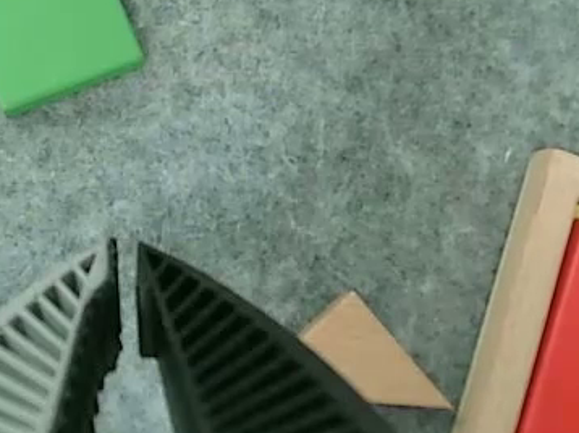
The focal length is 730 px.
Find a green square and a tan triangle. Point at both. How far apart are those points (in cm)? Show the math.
Green square: at (46, 18), depth ≈ 17.2 cm
Tan triangle: at (369, 356), depth ≈ 16.7 cm
Difference in the image plane ≈ 10.7 cm
Depth difference = 17.2 - 16.7 = 0.5 cm
Straight-line distance = √(difference in the image plane² + depth difference²) = √(10.7² + 0.5²) = 10.7 cm
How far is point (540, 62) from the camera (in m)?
0.186
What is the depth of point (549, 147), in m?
0.182
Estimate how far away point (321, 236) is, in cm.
17.4
